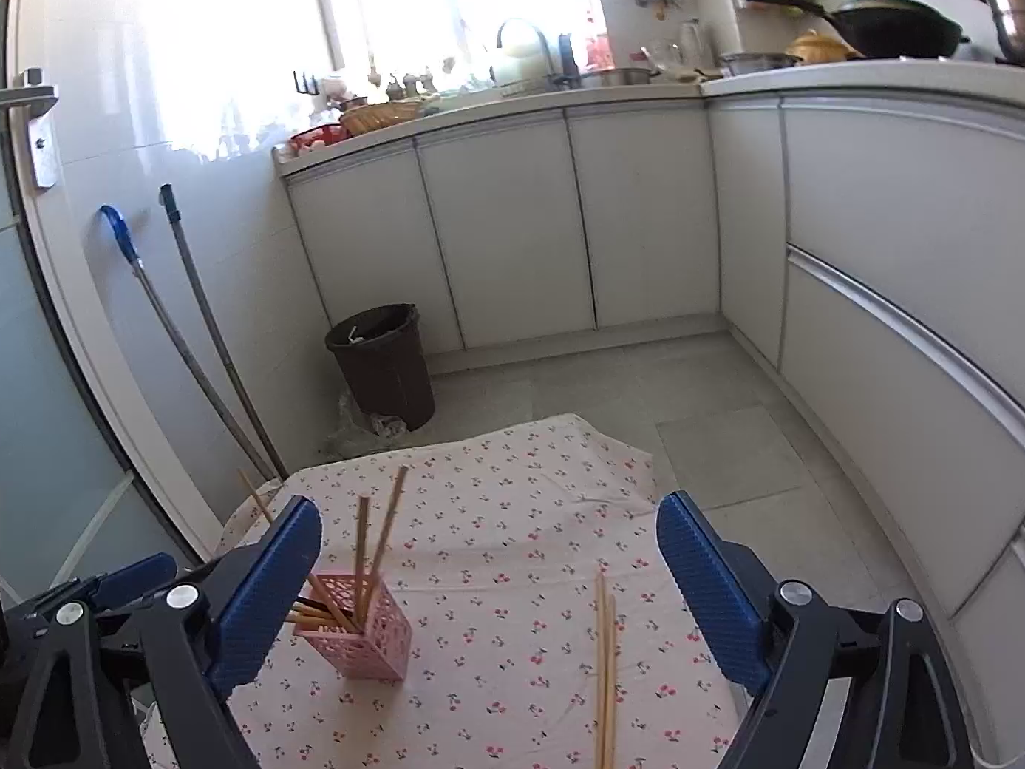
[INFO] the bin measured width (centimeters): 22.0
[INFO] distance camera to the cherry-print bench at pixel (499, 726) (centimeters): 31.6
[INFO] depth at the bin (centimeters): 110.5
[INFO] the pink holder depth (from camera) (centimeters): 33.5
